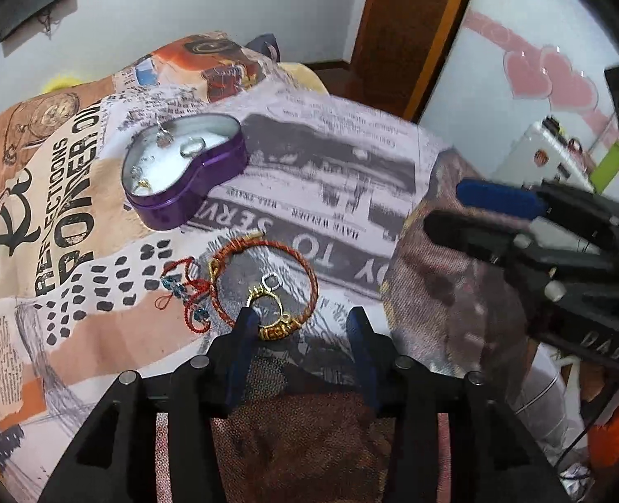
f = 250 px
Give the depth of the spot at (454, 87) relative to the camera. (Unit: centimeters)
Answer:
From where the picture was taken, the spot at (454, 87) is about 78.1 centimetres away.
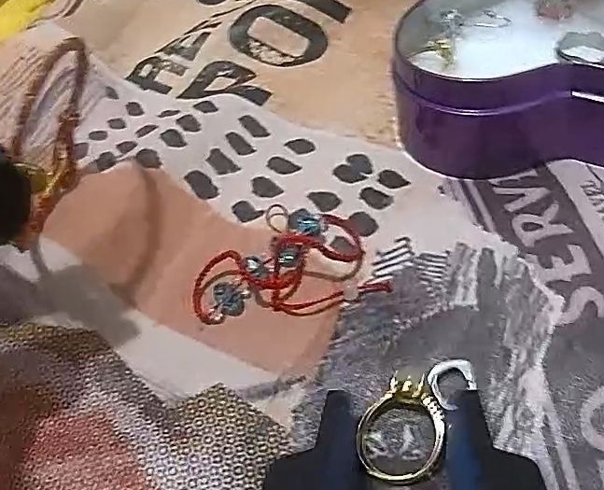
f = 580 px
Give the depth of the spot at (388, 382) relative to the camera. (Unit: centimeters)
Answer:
From where the picture was taken, the spot at (388, 382) is about 12.4 centimetres away.
